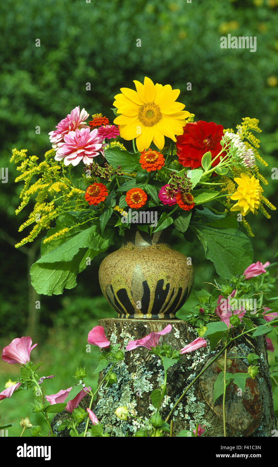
[request] Is the speckled glaze vase at pixel (146, 276) more than 0.3 m wide, edge to edge?
[reply] no
[request] Quick one: depth of the speckled glaze vase at pixel (146, 276) (m)? Leave out the unit.
[reply] 1.149
[request] Tell me the distance from the camera to the green leaf at pixel (225, 249). (in m) Leave out the unit.
[reply] 1.227
